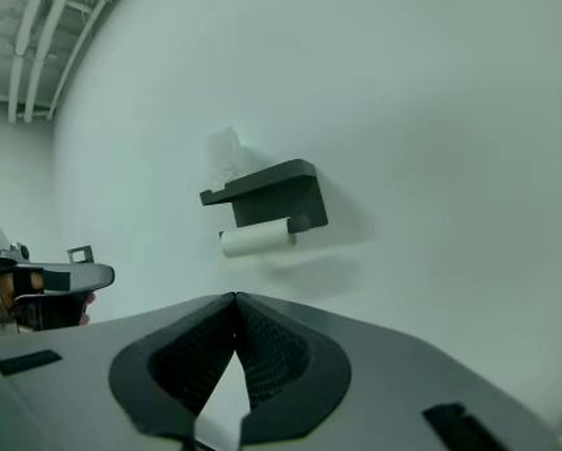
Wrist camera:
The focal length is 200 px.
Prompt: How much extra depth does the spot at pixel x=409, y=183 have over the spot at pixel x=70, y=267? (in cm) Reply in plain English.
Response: Just about 13.9 centimeters.

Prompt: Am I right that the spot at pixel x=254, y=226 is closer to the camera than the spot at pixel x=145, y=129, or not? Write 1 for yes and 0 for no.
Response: 1

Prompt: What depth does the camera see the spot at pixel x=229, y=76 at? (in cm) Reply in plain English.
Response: Depth: 32.5 centimeters.

